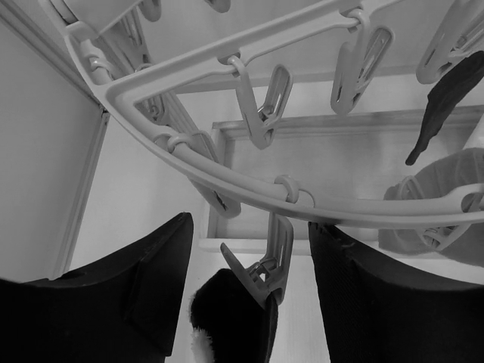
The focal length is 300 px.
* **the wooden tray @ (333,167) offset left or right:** 15.3 centimetres right
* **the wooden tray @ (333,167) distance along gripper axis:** 28.1 centimetres
